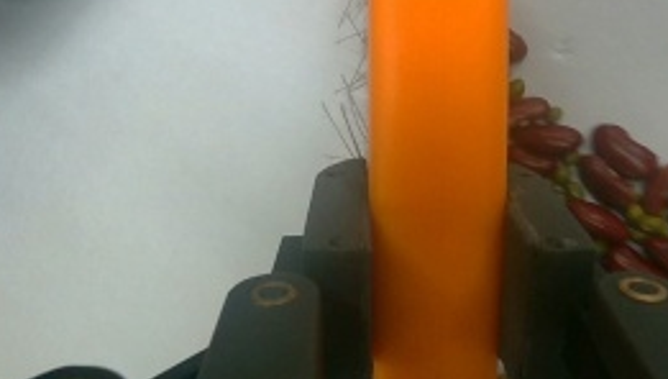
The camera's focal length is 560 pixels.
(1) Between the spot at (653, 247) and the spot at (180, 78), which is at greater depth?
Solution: The spot at (180, 78)
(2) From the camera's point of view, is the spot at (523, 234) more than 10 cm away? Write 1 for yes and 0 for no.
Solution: 0
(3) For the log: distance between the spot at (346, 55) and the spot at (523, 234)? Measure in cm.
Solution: Approx. 10.8 cm
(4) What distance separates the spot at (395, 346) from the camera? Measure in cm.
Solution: Approx. 7.6 cm
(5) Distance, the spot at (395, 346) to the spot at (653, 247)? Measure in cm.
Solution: Approx. 8.1 cm
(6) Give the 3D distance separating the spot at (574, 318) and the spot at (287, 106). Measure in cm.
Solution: Approx. 12.2 cm
